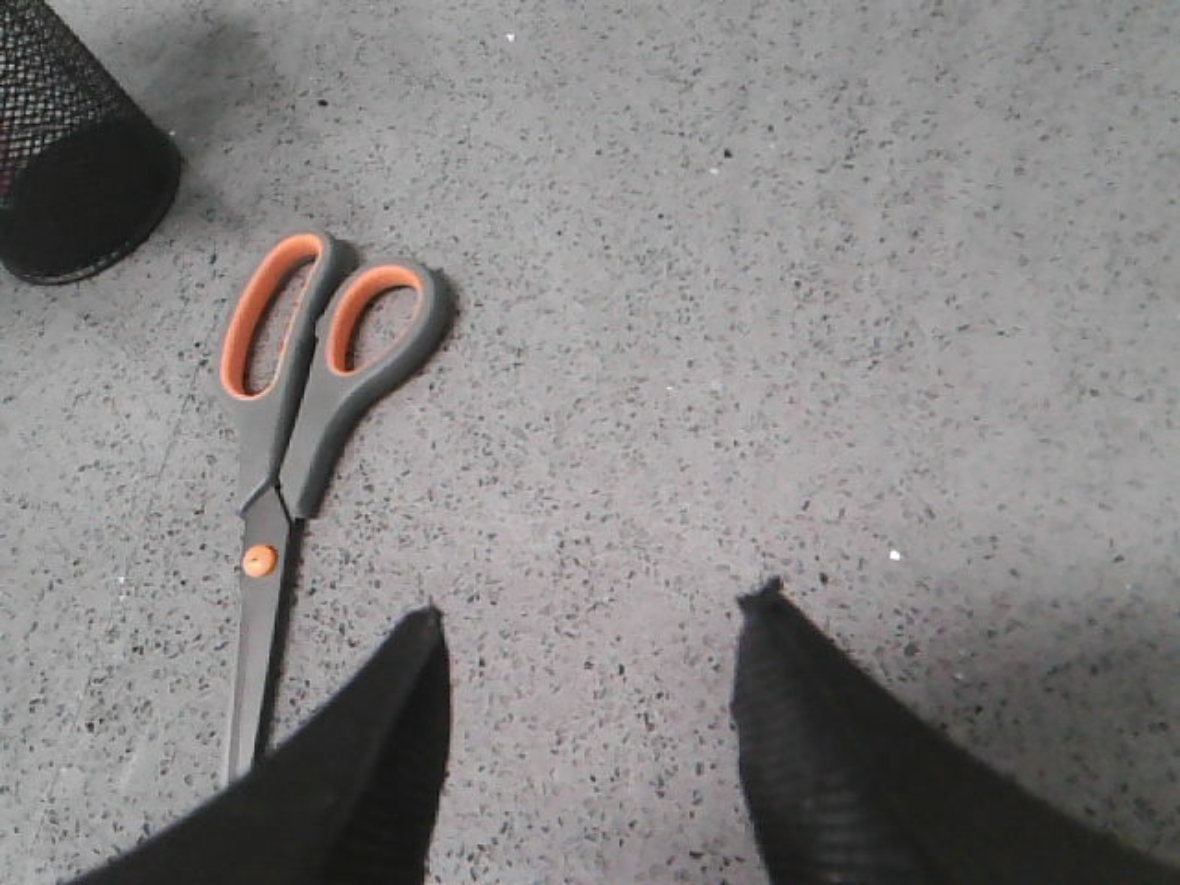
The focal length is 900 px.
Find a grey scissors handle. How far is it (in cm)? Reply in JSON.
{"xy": [342, 391], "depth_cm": 29.1}
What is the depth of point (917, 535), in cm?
24.1
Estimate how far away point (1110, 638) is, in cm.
22.0
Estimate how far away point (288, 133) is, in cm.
36.8
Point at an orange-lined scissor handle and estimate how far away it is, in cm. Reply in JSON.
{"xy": [297, 249], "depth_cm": 32.3}
